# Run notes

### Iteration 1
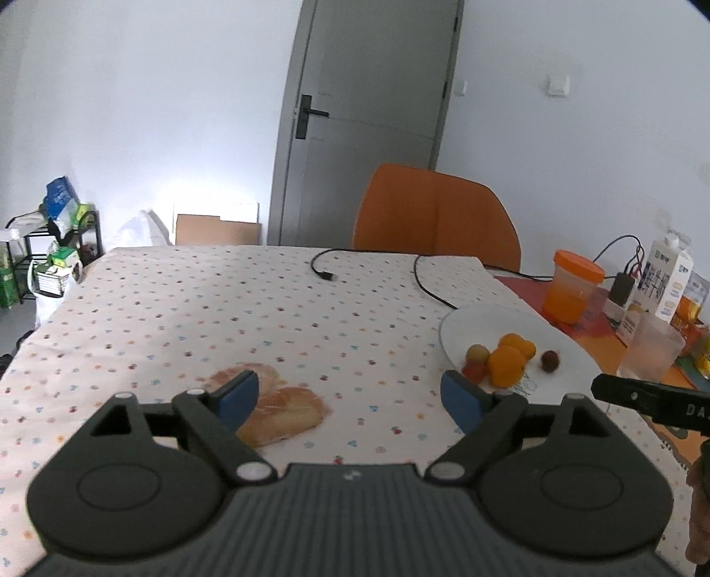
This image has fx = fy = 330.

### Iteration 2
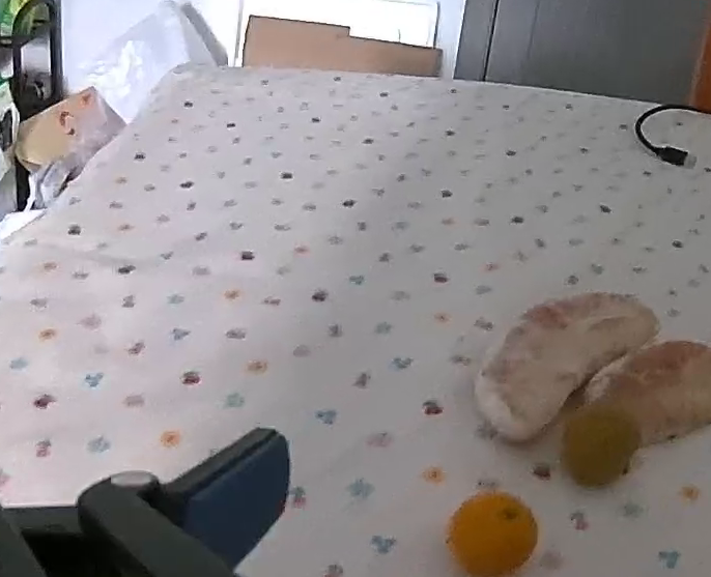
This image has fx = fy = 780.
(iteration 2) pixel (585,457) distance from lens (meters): 0.24
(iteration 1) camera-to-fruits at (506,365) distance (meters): 0.29
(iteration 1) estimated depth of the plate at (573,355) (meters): 0.33
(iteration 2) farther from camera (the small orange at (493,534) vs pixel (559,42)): pixel (559,42)
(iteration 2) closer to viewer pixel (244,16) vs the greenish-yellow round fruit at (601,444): greenish-yellow round fruit at (601,444)
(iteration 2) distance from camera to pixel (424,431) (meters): 0.27
